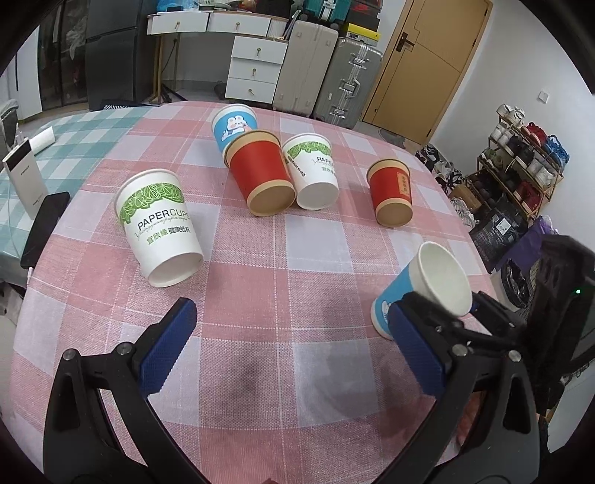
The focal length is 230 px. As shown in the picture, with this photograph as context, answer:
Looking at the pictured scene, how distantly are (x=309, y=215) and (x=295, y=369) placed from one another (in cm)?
18.0

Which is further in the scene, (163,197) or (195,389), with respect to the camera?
(163,197)

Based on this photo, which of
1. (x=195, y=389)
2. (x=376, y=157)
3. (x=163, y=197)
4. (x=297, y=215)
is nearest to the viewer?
(x=195, y=389)

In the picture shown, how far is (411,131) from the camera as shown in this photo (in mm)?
2133

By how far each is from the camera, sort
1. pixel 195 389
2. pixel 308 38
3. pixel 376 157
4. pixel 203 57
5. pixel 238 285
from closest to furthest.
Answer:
pixel 195 389, pixel 238 285, pixel 376 157, pixel 308 38, pixel 203 57

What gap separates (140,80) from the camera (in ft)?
3.724

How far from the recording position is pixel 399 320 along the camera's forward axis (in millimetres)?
94

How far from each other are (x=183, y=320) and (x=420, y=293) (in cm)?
15.4

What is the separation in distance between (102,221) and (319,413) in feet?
0.958

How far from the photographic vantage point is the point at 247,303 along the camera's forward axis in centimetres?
19.3

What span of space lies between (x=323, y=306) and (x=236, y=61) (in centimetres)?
158.9

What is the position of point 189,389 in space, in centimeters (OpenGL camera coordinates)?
(-7.7, -11.9, -13.2)

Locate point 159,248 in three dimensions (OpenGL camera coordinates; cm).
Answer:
(-9.5, -1.1, -14.5)

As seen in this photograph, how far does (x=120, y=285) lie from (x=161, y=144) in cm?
24.4

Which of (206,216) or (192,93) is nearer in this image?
(206,216)

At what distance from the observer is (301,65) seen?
3.995 ft

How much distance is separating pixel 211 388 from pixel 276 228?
0.584 feet

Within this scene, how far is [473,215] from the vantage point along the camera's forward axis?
1.214 m

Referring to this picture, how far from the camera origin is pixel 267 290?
0.679 ft

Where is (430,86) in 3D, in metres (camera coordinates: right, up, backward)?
(1.451, 1.535, -1.695)

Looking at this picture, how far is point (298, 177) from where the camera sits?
261mm

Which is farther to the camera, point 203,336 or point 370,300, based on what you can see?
point 370,300

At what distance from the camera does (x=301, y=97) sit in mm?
1413
